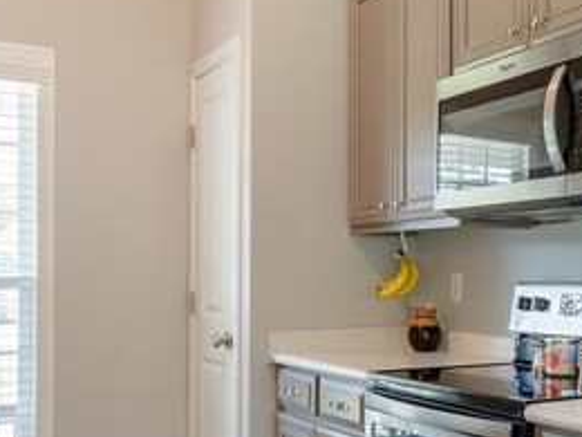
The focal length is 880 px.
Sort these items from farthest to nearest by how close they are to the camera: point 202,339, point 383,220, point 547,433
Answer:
point 202,339, point 383,220, point 547,433

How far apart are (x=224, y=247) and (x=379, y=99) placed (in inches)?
34.2

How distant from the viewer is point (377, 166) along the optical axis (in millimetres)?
3300

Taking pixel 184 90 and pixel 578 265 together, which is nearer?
pixel 578 265

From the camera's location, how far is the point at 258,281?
3.35m

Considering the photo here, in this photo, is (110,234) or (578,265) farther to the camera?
(110,234)

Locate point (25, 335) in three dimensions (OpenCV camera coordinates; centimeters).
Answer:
(-104, 47, 373)

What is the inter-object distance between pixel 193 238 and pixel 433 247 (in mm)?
1082

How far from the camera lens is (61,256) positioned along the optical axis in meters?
3.78

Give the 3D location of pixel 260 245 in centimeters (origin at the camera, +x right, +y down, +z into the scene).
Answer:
(-11, 10, 335)

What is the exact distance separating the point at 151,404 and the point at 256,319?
0.85m

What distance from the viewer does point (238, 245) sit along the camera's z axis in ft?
11.3

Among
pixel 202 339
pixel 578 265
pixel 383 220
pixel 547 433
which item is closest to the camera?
pixel 547 433

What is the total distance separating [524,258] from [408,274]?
0.64m

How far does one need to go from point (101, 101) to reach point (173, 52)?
1.26 ft

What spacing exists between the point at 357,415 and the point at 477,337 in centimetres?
68

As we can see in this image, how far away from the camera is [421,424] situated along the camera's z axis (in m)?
2.32

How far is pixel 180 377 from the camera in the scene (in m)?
3.95

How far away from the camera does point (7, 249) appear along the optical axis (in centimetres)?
373

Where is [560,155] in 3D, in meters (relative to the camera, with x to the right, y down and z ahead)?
(0.69, -0.16, 2.20)

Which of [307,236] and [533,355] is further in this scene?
[307,236]

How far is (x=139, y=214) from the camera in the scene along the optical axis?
12.9 feet

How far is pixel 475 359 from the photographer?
121 inches
